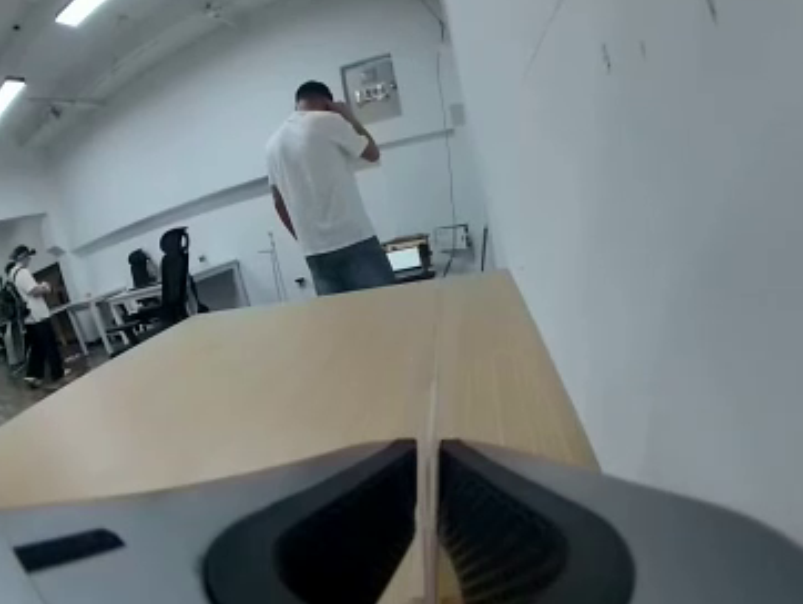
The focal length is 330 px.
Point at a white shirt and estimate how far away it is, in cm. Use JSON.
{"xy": [311, 156], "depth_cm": 142.3}
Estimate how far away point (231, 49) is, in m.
2.56
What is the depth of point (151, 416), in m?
0.40
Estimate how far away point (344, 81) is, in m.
2.57
